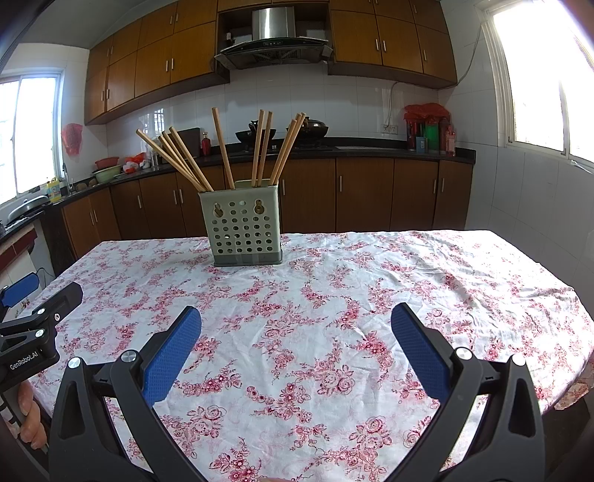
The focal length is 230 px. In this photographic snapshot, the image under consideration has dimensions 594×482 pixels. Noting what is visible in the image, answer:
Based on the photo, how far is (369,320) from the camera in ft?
0.876

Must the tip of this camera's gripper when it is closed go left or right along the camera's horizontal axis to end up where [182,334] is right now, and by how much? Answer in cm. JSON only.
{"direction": "left", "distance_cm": 5.2}

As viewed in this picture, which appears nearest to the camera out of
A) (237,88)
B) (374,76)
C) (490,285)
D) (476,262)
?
(490,285)

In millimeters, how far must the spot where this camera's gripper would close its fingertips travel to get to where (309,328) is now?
152

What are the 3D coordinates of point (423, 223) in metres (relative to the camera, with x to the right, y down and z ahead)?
(0.978, -0.135, 1.575)

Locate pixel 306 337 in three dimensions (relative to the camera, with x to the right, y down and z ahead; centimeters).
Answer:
(1.2, 11.2, 25.1)

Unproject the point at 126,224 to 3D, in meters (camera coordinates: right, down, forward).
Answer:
(-1.498, -0.147, 1.608)

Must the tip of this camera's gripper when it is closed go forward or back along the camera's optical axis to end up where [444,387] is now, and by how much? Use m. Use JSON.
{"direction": "back", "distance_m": 0.075}

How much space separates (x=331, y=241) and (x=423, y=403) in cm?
37.2

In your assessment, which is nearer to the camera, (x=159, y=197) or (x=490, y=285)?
(x=490, y=285)

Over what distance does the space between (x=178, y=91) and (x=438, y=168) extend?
7.461 feet

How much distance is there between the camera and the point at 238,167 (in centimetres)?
143.4

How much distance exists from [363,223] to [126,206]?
6.323ft

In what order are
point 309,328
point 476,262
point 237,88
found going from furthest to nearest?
point 237,88
point 476,262
point 309,328

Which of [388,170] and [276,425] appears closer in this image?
[276,425]

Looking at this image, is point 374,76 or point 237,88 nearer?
point 374,76

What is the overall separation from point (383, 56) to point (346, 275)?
1802 millimetres

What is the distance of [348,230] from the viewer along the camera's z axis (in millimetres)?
1619

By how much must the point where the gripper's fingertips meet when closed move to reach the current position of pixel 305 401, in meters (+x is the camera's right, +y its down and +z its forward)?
(0.007, 0.112, 0.045)

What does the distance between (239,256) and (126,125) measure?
259.2cm

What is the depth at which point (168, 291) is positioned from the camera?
332 mm

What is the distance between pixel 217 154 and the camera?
5.978 feet

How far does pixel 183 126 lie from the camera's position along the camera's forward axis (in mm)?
1808

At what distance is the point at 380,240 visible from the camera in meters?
0.486

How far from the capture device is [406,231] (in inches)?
20.53

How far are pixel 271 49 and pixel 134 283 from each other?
5.628 ft

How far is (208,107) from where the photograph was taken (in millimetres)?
1741
